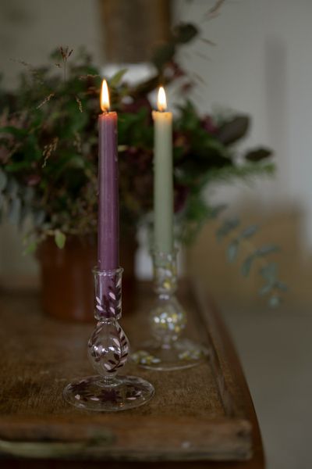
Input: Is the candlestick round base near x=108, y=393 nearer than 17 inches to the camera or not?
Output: no
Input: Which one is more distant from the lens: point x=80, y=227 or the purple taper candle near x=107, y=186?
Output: point x=80, y=227
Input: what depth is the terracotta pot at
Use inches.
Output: about 50.6 inches
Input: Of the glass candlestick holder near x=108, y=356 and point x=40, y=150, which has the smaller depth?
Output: the glass candlestick holder near x=108, y=356
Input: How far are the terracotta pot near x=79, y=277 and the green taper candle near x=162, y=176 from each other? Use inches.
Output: about 9.6 inches
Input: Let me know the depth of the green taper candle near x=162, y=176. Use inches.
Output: about 44.0 inches
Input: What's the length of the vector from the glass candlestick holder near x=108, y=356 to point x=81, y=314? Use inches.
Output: about 12.6 inches
